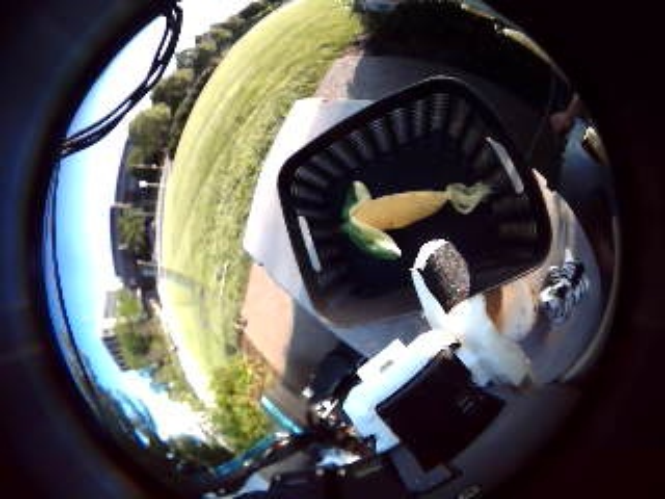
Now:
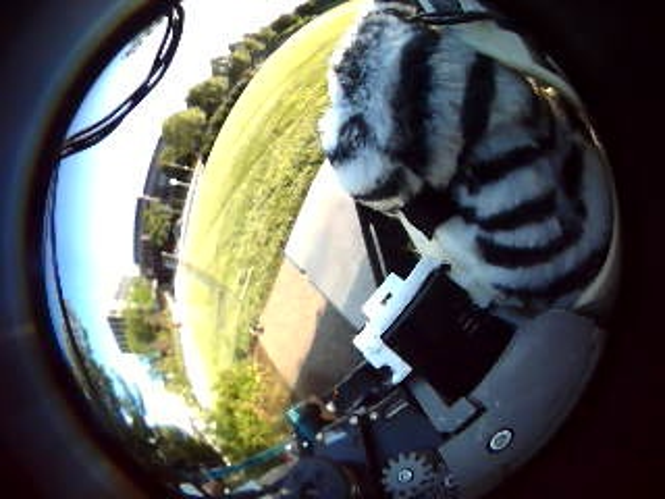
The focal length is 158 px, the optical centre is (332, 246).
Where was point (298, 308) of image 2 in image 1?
[275, 297]
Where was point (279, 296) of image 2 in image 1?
[256, 287]
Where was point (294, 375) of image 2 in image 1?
[282, 362]
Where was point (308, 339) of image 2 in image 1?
[289, 327]
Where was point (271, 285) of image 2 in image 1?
[247, 278]
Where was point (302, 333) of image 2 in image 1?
[282, 321]
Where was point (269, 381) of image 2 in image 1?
[260, 372]
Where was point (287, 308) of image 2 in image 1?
[265, 299]
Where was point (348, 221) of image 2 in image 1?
hidden
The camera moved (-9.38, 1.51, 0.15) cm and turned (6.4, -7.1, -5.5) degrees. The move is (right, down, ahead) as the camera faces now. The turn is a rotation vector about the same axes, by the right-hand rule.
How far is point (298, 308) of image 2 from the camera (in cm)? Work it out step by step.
In image 1: (275, 297)
Lens distortion: small
Without the rotation = (275, 297) rotated by (-6.4, 7.1, 5.5) degrees = (289, 310)
Shift in x = 289 − 298 = -9 px, too small to triangulate
Depth ≈ 134.6 cm
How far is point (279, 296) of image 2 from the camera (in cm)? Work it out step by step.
In image 1: (256, 287)
Lens distortion: small
Without the rotation = (256, 287) rotated by (-6.4, 7.1, 5.5) degrees = (273, 297)
Shift in x = 273 − 279 = -6 px, too small to triangulate
Depth ≈ 152.6 cm
